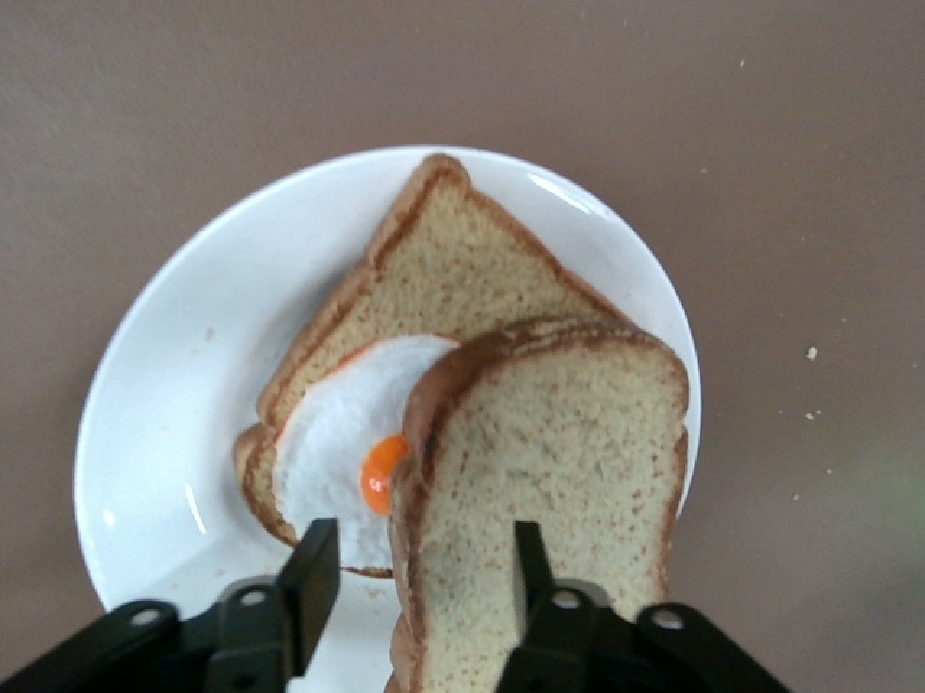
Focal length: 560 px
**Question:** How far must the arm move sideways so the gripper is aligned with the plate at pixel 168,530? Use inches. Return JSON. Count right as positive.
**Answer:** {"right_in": -3.3}

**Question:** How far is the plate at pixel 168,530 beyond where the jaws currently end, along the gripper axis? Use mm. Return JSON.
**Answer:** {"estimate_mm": 13}

